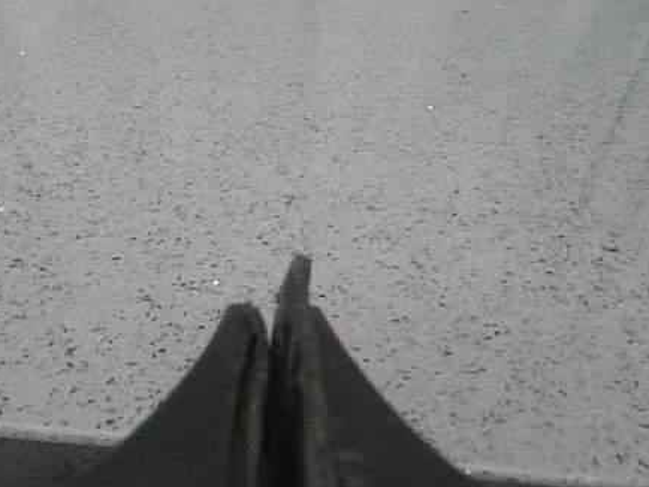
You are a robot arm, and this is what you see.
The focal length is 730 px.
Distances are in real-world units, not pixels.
dist point (314, 474) to point (283, 405): 2.8 centimetres
dist point (385, 188) to point (307, 181): 3.4 centimetres
dist point (198, 416) to point (33, 344): 15.5 centimetres
estimated depth of point (198, 416): 8.2 centimetres
point (385, 188) camera depth: 31.5 centimetres
point (171, 61) observed depth: 44.2 centimetres
depth margin point (307, 181) over point (314, 474): 24.0 centimetres
point (33, 344) camera range: 21.8 centimetres
